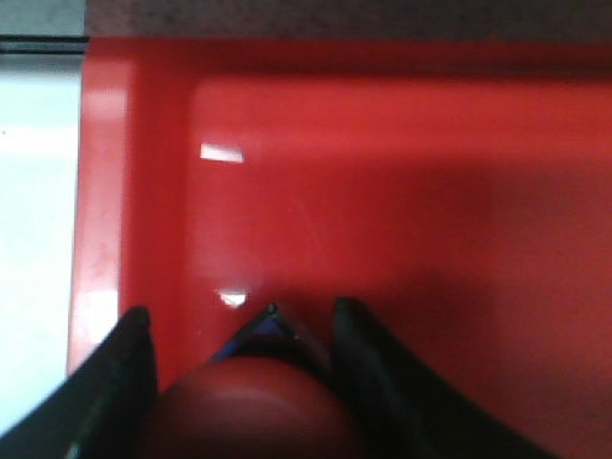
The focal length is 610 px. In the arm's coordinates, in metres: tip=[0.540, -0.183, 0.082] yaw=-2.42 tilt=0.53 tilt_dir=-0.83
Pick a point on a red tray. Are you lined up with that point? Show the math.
Red tray: pixel (448, 184)
Going straight down, the gripper lands at: (253, 352)
Error right in the image ≈ 0.057 m
Error up in the image ≈ 0.040 m
Image right, in the arm's axes = (cos(yaw), sin(yaw)) = (cos(-2.42), sin(-2.42)) = (-0.751, -0.661)
Image up, in the arm's axes = (-sin(yaw), cos(yaw)) = (0.661, -0.751)
Move = error right × image right + error up × image up = 0.057 × (-0.751, -0.661) + 0.040 × (0.661, -0.751) = (-0.016, -0.068) m
Target = tip + move = (0.540, -0.183) + (-0.016, -0.068) = (0.524, -0.251) m
Distance to move = √((-0.016)² + (-0.068)²) = 0.070 m
Lined up (within 0.02 m)? 0.070 ≥ 0.02, so no
